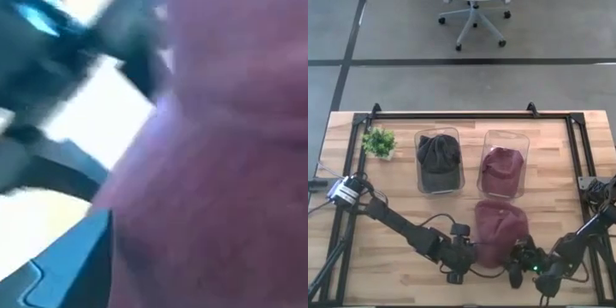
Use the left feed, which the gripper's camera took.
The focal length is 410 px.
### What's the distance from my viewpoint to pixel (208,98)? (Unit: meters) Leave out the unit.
0.084

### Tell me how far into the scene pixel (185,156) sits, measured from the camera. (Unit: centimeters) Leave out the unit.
8.9

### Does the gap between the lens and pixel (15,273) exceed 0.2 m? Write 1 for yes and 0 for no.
0

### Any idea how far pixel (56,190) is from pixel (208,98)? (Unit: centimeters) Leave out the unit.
13.8

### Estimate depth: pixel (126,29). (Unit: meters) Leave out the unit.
0.183

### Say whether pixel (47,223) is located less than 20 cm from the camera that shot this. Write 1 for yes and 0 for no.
0

